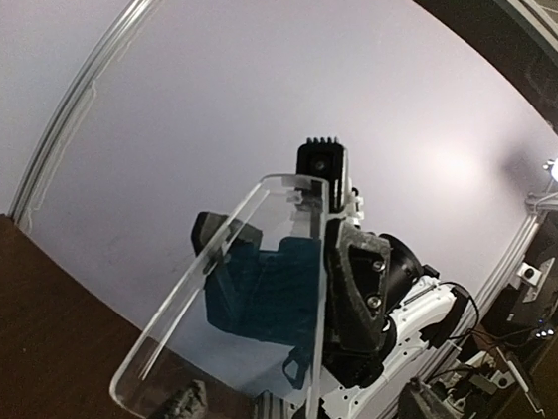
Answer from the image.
[request] How far away does the point at (45, 336) sit from the point where this was shot? Reply in plain English.
[reply] Close to 41.3 cm.
[request] Any idea how far the point at (251, 26) is from the point at (299, 160)? Reply in plain English.
[reply] Estimated: 54.1 cm.
[request] The point at (251, 26) is how far from the camera? Reply in plain English.
[reply] 63.9 cm, roughly.
